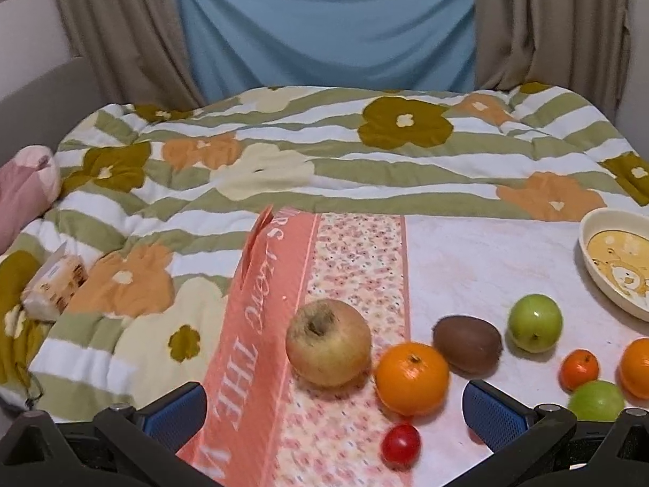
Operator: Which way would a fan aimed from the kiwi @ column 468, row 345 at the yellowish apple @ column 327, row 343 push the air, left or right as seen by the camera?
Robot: left
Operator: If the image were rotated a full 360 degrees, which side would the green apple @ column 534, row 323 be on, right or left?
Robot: right
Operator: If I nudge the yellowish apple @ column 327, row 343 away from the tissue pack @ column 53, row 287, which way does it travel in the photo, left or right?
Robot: right
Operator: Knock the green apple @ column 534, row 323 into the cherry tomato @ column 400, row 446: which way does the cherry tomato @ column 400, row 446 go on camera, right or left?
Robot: left
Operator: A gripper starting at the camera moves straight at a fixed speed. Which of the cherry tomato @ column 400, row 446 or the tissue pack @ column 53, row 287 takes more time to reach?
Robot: the tissue pack
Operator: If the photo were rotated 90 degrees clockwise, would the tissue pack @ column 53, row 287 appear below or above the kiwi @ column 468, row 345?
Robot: above
